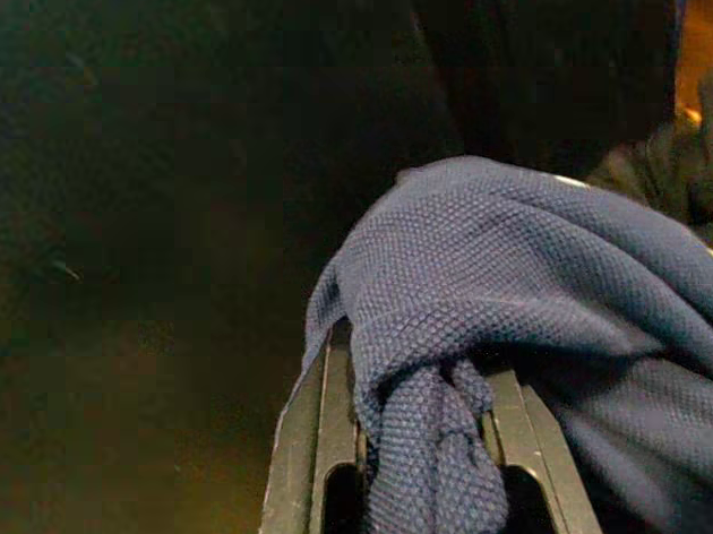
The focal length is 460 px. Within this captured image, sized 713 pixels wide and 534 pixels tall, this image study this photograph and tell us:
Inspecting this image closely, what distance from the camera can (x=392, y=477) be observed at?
6.2 cm

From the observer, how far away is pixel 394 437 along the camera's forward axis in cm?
6.4

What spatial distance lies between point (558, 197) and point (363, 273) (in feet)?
0.123

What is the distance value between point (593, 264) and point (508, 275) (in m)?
0.015

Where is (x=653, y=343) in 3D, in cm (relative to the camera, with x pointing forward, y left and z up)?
(8.4, -5.5, -1.4)

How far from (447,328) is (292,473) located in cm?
3.0

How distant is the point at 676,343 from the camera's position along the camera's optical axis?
8.3 centimetres

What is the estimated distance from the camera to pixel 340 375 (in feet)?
0.251

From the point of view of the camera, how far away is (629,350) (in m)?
0.082

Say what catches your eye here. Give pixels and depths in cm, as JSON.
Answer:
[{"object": "knit fabric", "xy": [525, 278], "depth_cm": 7.7}]

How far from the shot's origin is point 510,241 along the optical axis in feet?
0.253

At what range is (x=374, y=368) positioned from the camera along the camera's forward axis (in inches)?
2.57

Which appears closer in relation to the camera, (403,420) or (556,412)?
(403,420)

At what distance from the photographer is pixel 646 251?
81 mm

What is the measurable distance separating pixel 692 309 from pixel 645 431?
24 millimetres

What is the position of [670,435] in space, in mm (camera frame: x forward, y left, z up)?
(83, -57, -31)
